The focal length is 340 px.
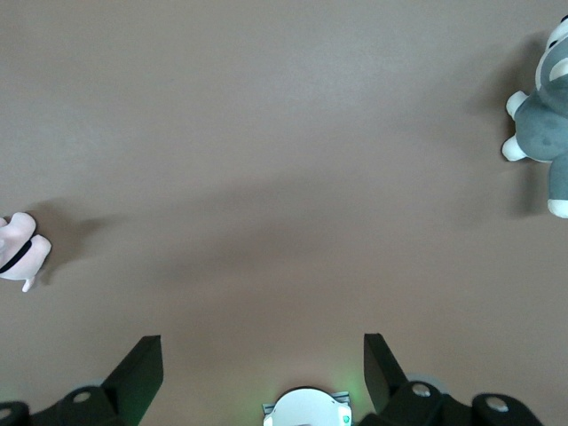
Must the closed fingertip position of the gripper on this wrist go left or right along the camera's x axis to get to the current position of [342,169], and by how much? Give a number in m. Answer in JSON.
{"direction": "right", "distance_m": 0.108}

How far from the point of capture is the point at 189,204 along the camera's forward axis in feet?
2.053

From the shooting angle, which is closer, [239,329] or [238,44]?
[238,44]

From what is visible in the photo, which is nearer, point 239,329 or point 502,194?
point 502,194

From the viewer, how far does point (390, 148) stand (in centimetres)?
58.7

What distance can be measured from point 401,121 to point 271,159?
0.752 ft

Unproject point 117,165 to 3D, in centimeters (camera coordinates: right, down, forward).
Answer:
(-30.2, -8.8, 61.1)

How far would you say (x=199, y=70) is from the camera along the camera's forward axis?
1.852ft

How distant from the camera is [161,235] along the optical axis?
64.3cm

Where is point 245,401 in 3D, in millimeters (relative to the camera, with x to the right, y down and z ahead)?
(-88, 405, 737)

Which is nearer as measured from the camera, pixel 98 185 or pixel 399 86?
pixel 399 86

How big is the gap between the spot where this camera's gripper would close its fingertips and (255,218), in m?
0.470

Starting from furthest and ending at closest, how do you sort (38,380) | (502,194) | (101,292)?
(38,380), (101,292), (502,194)

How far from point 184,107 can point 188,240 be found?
0.238 meters

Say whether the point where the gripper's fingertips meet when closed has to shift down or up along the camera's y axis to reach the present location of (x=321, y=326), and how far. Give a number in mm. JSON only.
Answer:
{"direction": "down", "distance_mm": 162}

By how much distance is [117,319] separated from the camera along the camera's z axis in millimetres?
695

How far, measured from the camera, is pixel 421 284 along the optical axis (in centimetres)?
65.0

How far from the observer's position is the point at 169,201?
2.052 ft

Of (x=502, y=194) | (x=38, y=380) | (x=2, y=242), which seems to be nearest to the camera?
(x=2, y=242)

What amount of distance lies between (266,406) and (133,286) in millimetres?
384

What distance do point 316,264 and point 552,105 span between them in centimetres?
43.3

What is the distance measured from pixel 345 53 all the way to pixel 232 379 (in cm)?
66.6

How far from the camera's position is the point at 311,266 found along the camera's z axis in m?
0.649

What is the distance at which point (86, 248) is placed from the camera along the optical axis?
2.150ft

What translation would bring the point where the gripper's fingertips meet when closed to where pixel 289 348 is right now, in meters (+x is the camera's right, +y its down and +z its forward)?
(0.018, 0.213, 0.534)

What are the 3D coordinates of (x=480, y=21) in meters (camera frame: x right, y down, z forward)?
(0.303, -0.301, 0.531)

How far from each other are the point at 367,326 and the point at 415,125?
38.9 cm
